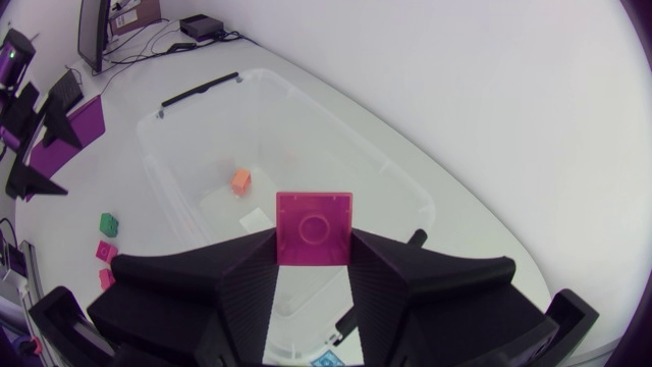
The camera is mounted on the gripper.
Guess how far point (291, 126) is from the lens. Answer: 28.8 centimeters
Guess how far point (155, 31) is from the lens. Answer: 78.6 centimeters
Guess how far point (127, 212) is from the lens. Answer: 30.0 centimeters
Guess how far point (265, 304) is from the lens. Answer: 7.3 centimeters
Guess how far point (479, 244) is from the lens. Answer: 37.7 centimeters
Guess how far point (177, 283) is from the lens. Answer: 3.6 centimeters
